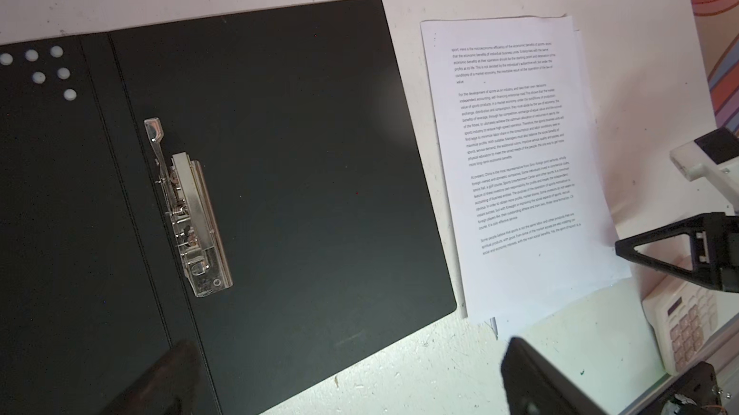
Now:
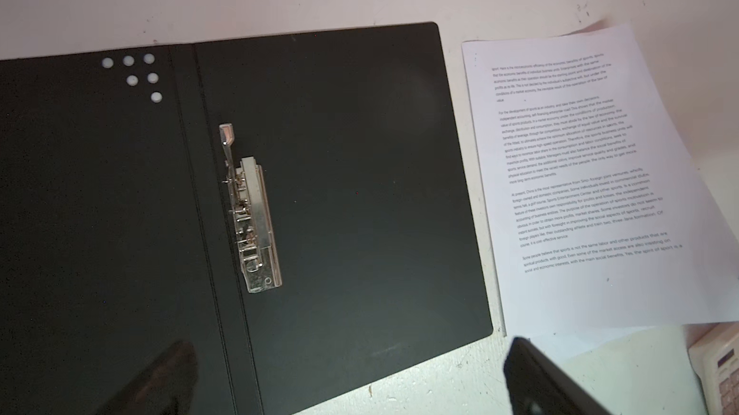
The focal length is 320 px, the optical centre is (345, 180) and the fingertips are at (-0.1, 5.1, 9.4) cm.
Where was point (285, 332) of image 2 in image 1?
[241, 333]
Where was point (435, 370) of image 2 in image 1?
[401, 352]
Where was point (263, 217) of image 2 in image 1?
[204, 216]
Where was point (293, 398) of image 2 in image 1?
[255, 399]
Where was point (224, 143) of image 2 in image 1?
[153, 140]
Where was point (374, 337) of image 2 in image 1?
[336, 327]
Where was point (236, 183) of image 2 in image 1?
[171, 182]
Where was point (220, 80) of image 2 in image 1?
[142, 71]
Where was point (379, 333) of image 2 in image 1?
[341, 323]
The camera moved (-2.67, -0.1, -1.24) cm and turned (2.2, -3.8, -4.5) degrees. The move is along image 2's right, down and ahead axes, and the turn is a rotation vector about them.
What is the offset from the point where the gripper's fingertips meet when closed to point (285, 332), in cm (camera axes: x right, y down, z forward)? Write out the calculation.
In image 1: (241, 333)
Lens distortion: small
With the camera's turn undone = (241, 333) rotated by (-2.2, 3.8, 4.5) degrees = (250, 337)
Parallax in x = 250 - 285 = -35 px
Pixels from centre = 250 - 345 = -95 px
Depth = (focal length × move right - pixels from centre × move ahead) / parallax = (320 × (-2.67) - (-95) × (-1.24)) / (-35) = (-854.4 - 117.8) / (-35) = -972.2 / (-35) = 27.8 cm
Right of the camera ≈ -5.2 cm
Down from the camera ≈ 12.4 cm
From the fingertips = (right, down, depth) - fingertips = (-5.2, 12.4, 27.8) - (-0.1, 5.1, 9.4) = (-5.1, 7.3, 18.4) cm
Would closing now pinch that exact spot? no
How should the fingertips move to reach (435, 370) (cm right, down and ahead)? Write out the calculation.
In image 1: (401, 352)
Lens distortion: small
With the camera's turn undone = (401, 352) rotated by (-2.2, 3.8, 4.5) degrees = (410, 375)
Parallax in x = 410 - 435 = -25 px
Pixels from centre = 410 - 345 = 65 px
Depth = (focal length × move right - pixels from centre × move ahead) / parallax = (320 × (-2.67) - 65 × (-1.24)) / (-25) = (-854.4 - (-80.6)) / (-25) = -773.8 / (-25) = 31.0 cm
Right of the camera ≈ 8.7 cm
Down from the camera ≈ 17.3 cm
From the fingertips = (right, down, depth) - fingertips = (8.7, 17.3, 31.0) - (-0.1, 5.1, 9.4) = (8.8, 12.2, 21.6) cm
Would closing now pinch that exact spot? no
